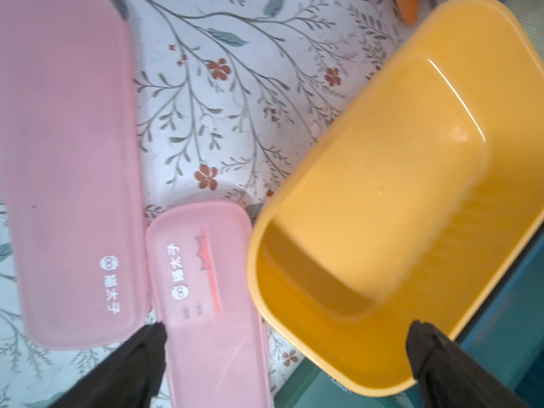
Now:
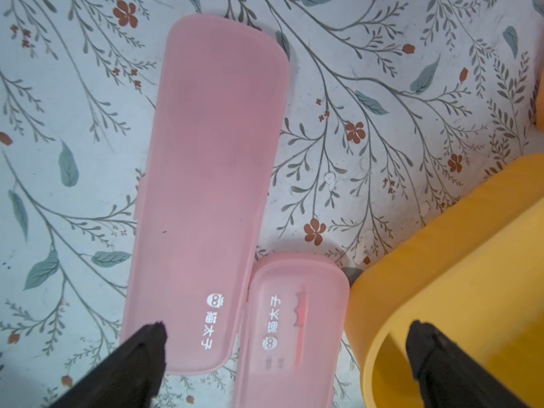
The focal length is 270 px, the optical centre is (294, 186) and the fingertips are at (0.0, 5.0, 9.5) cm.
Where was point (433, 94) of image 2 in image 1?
[289, 13]
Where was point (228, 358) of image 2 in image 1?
[144, 317]
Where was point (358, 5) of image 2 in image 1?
out of view
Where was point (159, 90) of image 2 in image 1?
out of view
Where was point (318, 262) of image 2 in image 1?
[211, 202]
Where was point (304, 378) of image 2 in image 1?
[228, 318]
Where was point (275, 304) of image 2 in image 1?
[174, 252]
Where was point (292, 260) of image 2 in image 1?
[182, 207]
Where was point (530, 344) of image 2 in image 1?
[455, 232]
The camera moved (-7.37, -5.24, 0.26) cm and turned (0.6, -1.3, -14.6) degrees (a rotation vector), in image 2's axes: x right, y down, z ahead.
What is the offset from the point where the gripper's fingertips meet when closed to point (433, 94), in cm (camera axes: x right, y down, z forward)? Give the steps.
In image 1: (289, 13)
Lens distortion: small
Corrected for the turn = (289, 13) rotated by (-0.6, 1.3, 14.6) degrees = (338, 22)
Disparity in x = 338 - 433 = -95 px
Pixels from centre = 338 - 294 = 44 px
Depth = (focal length * move right - pixels from centre * move ahead) / disparity = (270 * (-7.37) - 44 * 0.26) / (-95) = (-1989.9 - 11.44) / (-95) = -2001.34 / (-95) = 21.1 cm
Right of the camera ≈ 10.9 cm
Down from the camera ≈ -6.8 cm
Offset = (right, down, depth) - fingertips = (10.9, -6.8, 21.1) - (0.0, 5.0, 9.5) = (10.9, -11.8, 11.6) cm
Would closing now pinch that exact spot? no
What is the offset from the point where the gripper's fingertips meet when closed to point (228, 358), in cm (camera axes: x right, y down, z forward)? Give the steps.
In image 1: (144, 317)
Lens distortion: small
Corrected for the turn = (144, 317) rotated by (-0.6, 1.3, 14.6) degrees = (123, 278)
Disparity in x = 123 - 228 = -105 px
Pixels from centre = 123 - 294 = -171 px
Depth = (focal length * move right - pixels from centre * move ahead) / disparity = (270 * (-7.37) - (-171) * 0.26) / (-105) = (-1989.9 - (-44.46)) / (-105) = -1945.44 / (-105) = 18.5 cm
Right of the camera ≈ -4.5 cm
Down from the camera ≈ 11.1 cm
Offset = (right, down, depth) - fingertips = (-4.5, 11.1, 18.5) - (0.0, 5.0, 9.5) = (-4.5, 6.1, 9.0) cm
Would closing now pinch that exact spot? no
